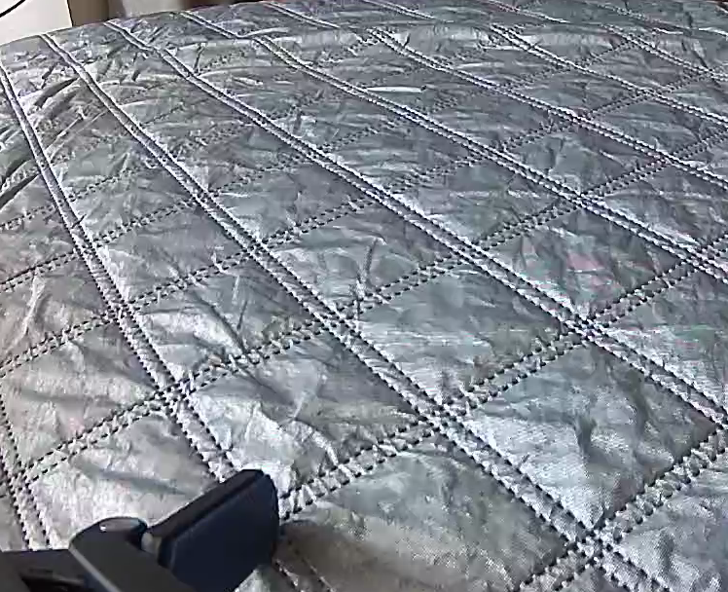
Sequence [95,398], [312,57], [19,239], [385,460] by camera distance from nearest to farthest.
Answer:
1. [385,460]
2. [95,398]
3. [19,239]
4. [312,57]

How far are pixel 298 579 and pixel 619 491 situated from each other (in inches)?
2.75

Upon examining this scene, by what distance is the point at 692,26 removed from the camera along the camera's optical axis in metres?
0.38

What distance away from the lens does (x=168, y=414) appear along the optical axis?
0.18 metres

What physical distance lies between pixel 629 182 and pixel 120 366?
18.0 cm

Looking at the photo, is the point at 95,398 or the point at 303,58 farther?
the point at 303,58

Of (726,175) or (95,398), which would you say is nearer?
(95,398)

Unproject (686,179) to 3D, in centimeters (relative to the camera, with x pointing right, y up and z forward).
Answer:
(11.5, 4.3, 23.9)

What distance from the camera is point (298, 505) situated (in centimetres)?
15.3

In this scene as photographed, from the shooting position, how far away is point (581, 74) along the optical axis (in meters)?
0.33

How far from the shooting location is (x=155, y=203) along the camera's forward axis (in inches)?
10.68

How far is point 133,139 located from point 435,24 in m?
0.19

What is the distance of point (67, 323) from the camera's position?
8.58 inches

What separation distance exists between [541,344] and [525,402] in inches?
0.84

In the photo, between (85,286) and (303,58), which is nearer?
(85,286)

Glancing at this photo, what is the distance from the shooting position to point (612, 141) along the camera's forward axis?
0.876ft

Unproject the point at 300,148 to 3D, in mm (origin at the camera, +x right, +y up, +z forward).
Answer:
(-27, 60, 292)

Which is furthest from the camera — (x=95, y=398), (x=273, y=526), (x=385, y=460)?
(x=95, y=398)

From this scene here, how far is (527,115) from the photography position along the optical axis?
0.964ft

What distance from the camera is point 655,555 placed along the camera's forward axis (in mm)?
128

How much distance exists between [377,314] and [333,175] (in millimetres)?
86

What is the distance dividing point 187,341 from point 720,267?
0.521ft

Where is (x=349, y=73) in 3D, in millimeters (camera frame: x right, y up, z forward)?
(-10, 113, 358)
